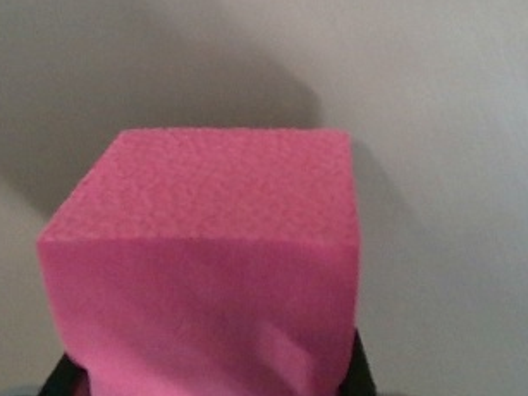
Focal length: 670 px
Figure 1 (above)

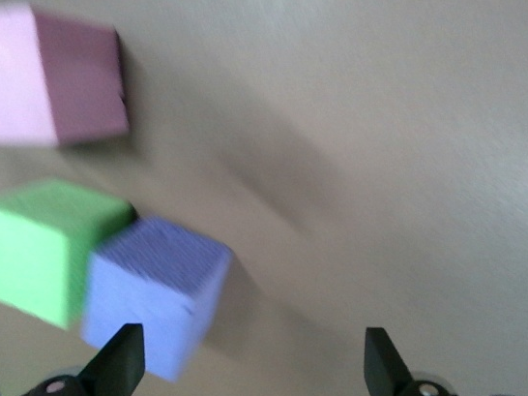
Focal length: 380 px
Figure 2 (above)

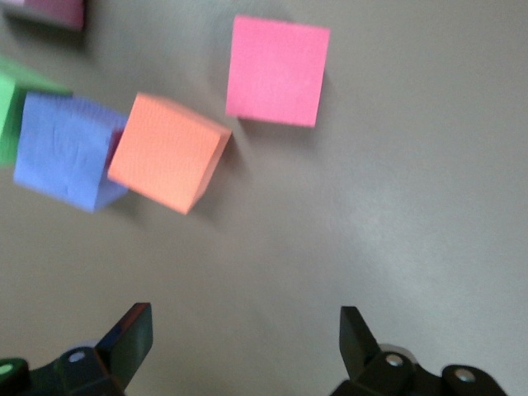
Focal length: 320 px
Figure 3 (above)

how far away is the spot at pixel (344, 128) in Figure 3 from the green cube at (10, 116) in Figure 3 243 mm.
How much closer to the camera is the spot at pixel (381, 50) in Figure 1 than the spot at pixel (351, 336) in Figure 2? 67 mm.
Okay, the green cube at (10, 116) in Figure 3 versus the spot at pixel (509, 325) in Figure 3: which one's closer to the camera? The green cube at (10, 116) in Figure 3.
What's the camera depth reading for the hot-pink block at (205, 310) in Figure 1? 125 mm.
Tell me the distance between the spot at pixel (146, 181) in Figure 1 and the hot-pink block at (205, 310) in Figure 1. 35 mm.
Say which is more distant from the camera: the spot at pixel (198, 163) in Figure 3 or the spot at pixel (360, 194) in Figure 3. The spot at pixel (360, 194) in Figure 3.
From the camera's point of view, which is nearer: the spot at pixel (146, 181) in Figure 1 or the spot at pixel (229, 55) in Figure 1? The spot at pixel (146, 181) in Figure 1.
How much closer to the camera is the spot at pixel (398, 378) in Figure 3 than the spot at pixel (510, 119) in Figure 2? 94 mm.
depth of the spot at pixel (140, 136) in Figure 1 175 mm.
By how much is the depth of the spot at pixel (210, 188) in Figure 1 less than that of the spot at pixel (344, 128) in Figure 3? 129 mm.
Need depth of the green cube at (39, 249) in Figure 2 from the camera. 207 mm.
